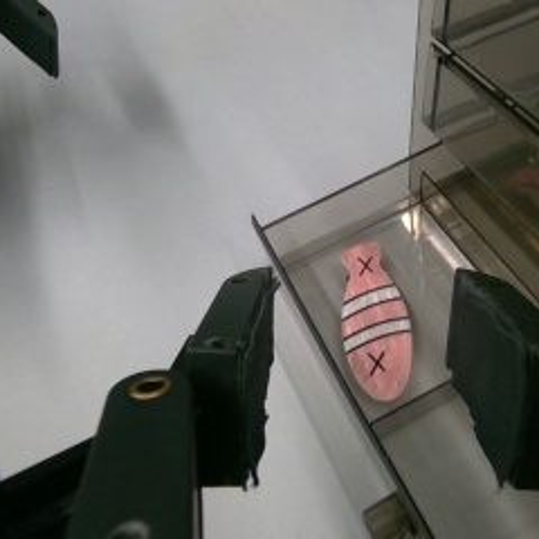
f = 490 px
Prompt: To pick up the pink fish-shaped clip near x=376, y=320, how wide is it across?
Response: 0.023 m

